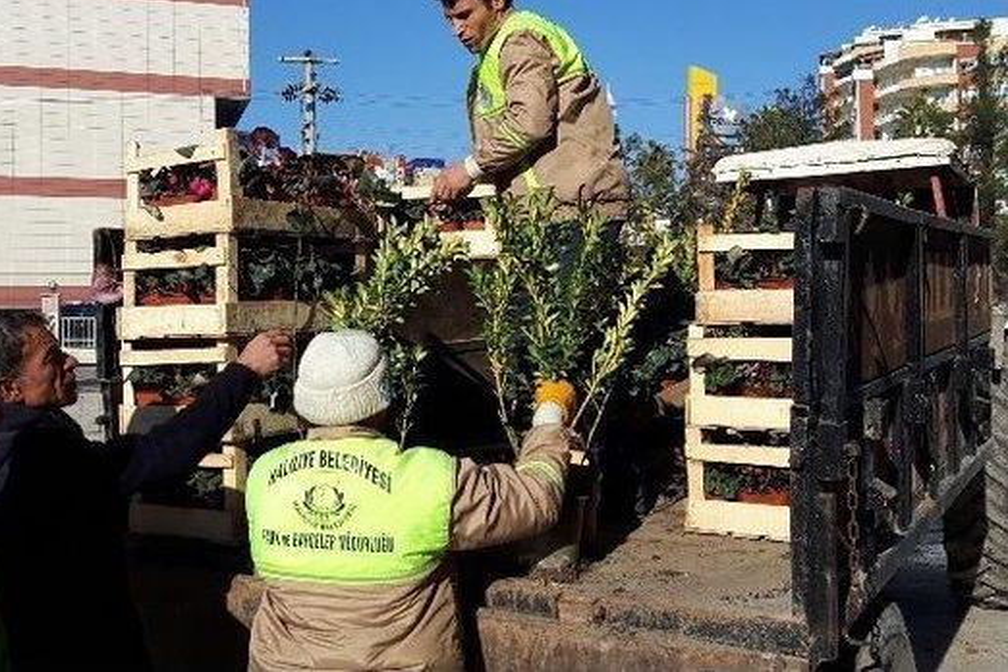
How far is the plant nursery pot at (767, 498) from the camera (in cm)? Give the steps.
Edge pixels: (737, 497), (790, 497)
Actual size ≈ 18.1 cm
Apparent size = 790 - 737 = 53 px
Focal length ≈ 1280 px
Distance = focal length × actual size / apparent size = 1280 × 18.1 / 53 = 437.1 cm
